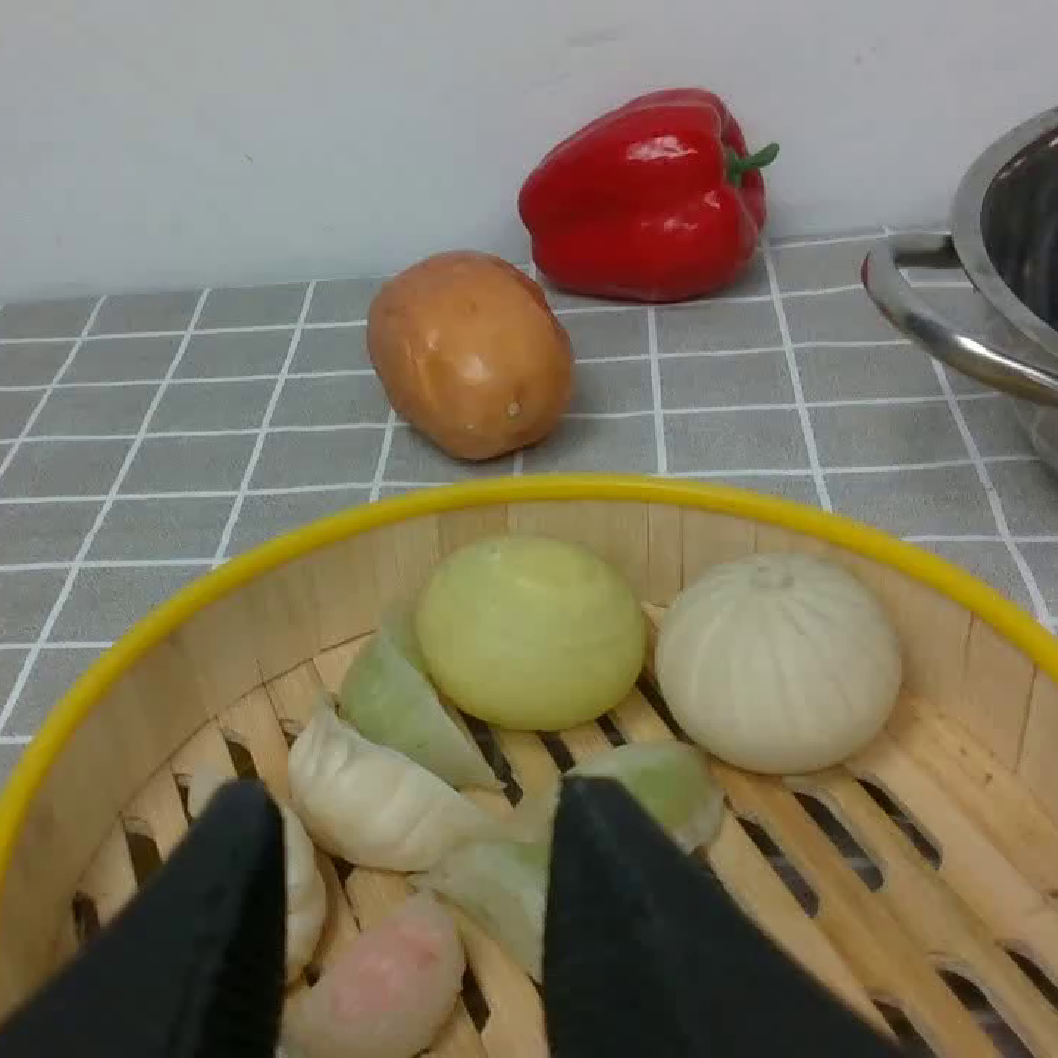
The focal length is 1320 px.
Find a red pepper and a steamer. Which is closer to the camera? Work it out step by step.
Red pepper: at (638, 190), depth: about 47.7 cm
Steamer: at (324, 587), depth: about 34.7 cm
Comparison: 34.7 < 47.7
Closer to the camera: steamer
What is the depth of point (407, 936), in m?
0.259
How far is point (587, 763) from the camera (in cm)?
29.9
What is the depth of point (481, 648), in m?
0.308
